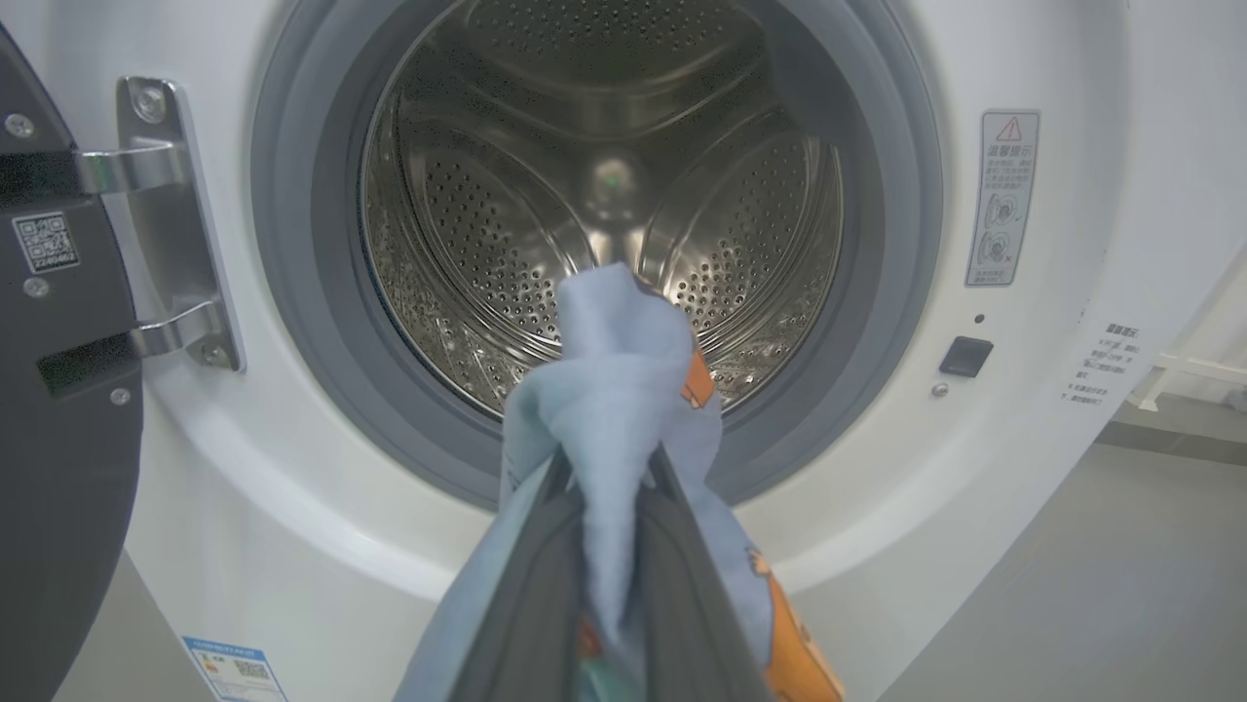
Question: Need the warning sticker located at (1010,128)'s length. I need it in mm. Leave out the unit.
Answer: 81

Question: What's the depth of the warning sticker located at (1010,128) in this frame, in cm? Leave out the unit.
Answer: 19.9

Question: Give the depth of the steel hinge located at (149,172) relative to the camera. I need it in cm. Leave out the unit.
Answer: 19.0

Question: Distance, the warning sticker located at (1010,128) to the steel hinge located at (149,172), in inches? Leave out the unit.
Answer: 14.5

